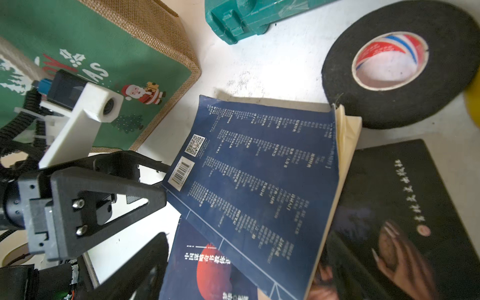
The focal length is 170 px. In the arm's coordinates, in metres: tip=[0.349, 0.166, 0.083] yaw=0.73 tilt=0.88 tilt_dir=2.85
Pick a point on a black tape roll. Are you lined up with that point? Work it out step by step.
Black tape roll: at (392, 108)
Going straight down, the gripper lands at: (269, 231)
Offset right in the image: about 0.086 m
Offset up in the image: about 0.080 m
Image right, in the arm's axes = (cos(yaw), sin(yaw)) = (cos(0.73), sin(0.73)) = (0.745, 0.667)
Image up, in the arm's axes = (-sin(yaw), cos(yaw)) = (-0.667, 0.745)
Move = offset right * image right + offset up * image up = 0.086 * (0.745, 0.667) + 0.080 * (-0.667, 0.745) = (0.011, 0.117) m
New position = tip + move = (0.349, 0.166) + (0.011, 0.117) = (0.360, 0.283) m
Length of the move = sqrt(0.011^2 + 0.117^2) = 0.118 m
Lined up (within 0.02 m)? 0.118 >= 0.02, so no
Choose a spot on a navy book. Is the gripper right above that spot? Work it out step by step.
Navy book: at (202, 276)
Going straight down, the gripper lands at: (269, 231)
Offset right in the image: about -0.064 m
Offset up in the image: about -0.040 m
Image right, in the arm's axes = (cos(yaw), sin(yaw)) = (cos(0.73), sin(0.73)) = (0.745, 0.667)
Image up, in the arm's axes = (-sin(yaw), cos(yaw)) = (-0.667, 0.745)
Move = offset right * image right + offset up * image up = -0.064 * (0.745, 0.667) + (-0.040) * (-0.667, 0.745) = (-0.021, -0.072) m
New position = tip + move = (0.349, 0.166) + (-0.021, -0.072) = (0.328, 0.094) m
Length of the move = sqrt((-0.021)^2 + (-0.072)^2) = 0.075 m
Lined up (within 0.02 m)? 0.075 >= 0.02, so no
